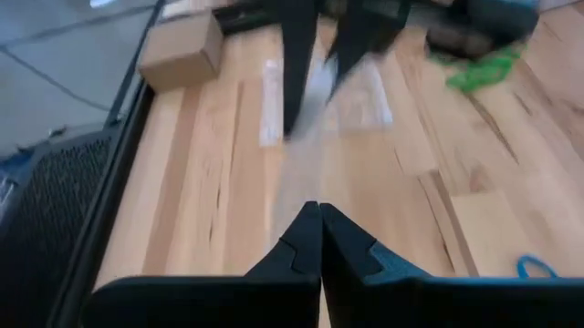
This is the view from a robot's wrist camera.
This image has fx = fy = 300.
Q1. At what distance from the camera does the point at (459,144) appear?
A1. Somewhere near 29.7 cm.

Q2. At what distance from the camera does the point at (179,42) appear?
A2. Somewhere near 43.0 cm.

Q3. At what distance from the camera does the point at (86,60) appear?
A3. Somewhere near 212.4 cm.

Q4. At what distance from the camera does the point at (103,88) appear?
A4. Somewhere near 186.7 cm.

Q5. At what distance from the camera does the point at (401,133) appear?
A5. Somewhere near 31.9 cm.

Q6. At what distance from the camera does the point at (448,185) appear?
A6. Somewhere near 27.6 cm.

